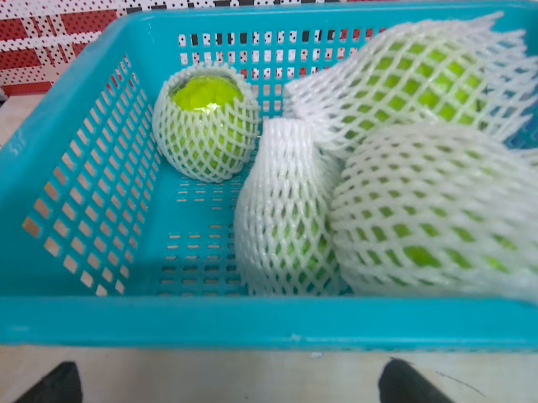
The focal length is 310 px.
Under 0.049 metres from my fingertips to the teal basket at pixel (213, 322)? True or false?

true

